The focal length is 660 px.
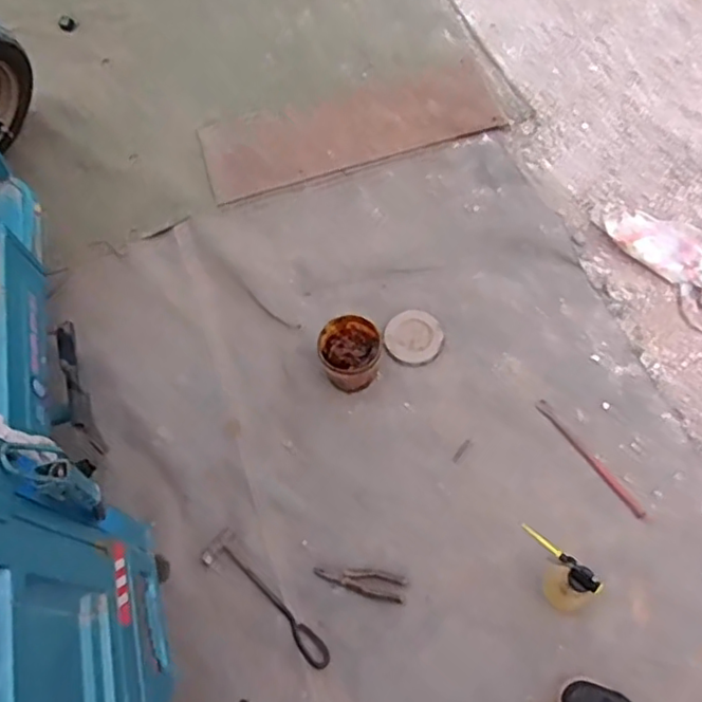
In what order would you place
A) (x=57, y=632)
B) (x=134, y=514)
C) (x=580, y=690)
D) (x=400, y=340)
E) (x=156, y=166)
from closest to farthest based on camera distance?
(x=57, y=632), (x=580, y=690), (x=134, y=514), (x=400, y=340), (x=156, y=166)

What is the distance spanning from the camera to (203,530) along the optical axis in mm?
1214

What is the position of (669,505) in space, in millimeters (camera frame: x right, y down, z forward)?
(578, 281, 1189)

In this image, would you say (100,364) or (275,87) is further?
(275,87)

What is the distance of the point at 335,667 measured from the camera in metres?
1.13

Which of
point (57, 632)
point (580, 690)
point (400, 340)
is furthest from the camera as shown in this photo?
point (400, 340)

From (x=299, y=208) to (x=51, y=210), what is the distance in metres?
0.59

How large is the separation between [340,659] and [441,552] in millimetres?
254

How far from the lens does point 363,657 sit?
1130mm

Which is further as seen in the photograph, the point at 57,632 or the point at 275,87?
the point at 275,87

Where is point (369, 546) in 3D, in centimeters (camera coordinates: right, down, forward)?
(3.4, 36.0, 120.9)

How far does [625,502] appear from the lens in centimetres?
120.2

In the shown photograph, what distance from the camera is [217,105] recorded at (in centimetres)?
171.3

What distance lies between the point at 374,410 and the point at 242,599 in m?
0.43

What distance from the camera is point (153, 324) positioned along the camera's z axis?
1.42 metres

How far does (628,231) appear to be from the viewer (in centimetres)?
139.5

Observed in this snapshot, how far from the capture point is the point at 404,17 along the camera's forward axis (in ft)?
5.97

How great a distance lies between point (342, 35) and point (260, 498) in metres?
1.28

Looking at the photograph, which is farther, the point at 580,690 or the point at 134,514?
the point at 134,514

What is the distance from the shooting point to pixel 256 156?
1.61m

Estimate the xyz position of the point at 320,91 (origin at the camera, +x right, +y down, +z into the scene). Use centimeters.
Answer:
(-7.9, -68.0, 171.5)

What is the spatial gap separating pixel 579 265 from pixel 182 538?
1.00m

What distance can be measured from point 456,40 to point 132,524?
1549 mm
